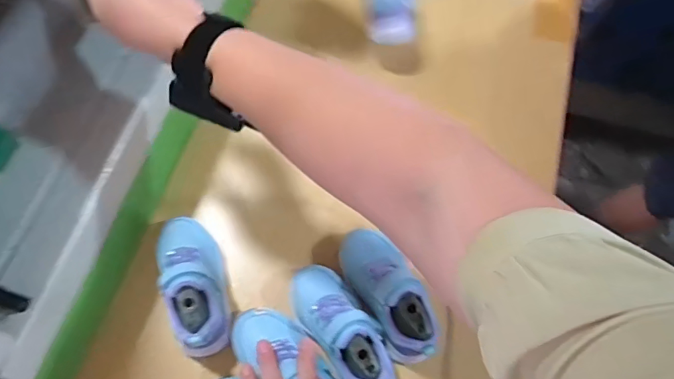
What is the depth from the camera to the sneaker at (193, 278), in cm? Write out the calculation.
Edges: (181, 216), (206, 356)
Actual size across the view ≈ 15.4 cm
Apparent size = √((206 - 181)² + (356 - 216)²) = 142 px
Focal length ≈ 490 px
Distance from the camera = focal length × actual size / apparent size = 490 × 15.4 / 142 = 53.1 cm
